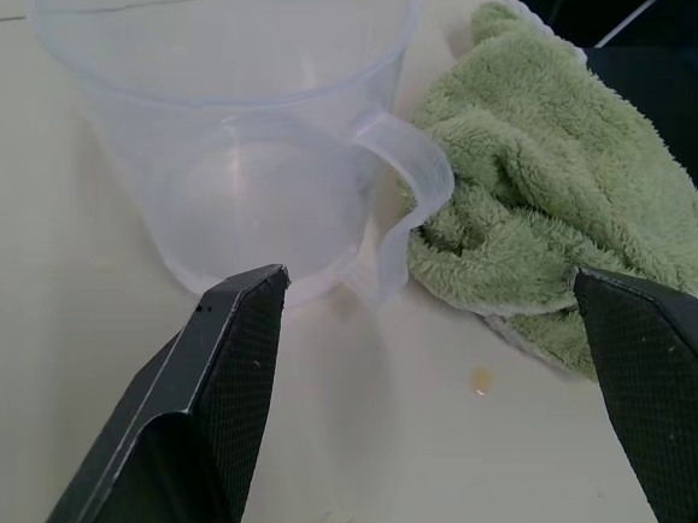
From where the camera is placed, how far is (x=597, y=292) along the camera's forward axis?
3.55 inches

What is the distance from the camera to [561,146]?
170mm

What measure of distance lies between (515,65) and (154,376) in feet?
0.611

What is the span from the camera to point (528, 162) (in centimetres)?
15.7

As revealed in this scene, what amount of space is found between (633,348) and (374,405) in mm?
93

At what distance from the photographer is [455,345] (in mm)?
170

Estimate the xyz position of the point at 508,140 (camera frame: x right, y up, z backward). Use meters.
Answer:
(0.053, 0.040, -0.157)

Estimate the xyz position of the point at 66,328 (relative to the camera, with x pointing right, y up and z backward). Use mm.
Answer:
(-92, -22, -155)

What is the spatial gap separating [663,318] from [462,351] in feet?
0.334

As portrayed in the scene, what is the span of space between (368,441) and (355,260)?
62mm

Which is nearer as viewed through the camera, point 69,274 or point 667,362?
point 667,362

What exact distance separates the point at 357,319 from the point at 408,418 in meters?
0.037

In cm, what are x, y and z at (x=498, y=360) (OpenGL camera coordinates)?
(5.3, -3.5, -17.0)

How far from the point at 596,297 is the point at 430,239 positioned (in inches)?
3.33

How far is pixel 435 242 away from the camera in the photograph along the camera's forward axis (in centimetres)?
17.1

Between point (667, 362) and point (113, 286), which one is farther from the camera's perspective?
point (113, 286)

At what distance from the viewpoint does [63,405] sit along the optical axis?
0.473 feet

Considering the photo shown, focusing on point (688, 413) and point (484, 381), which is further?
point (484, 381)

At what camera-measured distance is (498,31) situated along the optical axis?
0.720 ft

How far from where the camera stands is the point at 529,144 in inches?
6.25

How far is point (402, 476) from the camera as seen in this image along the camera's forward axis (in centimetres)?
14.5
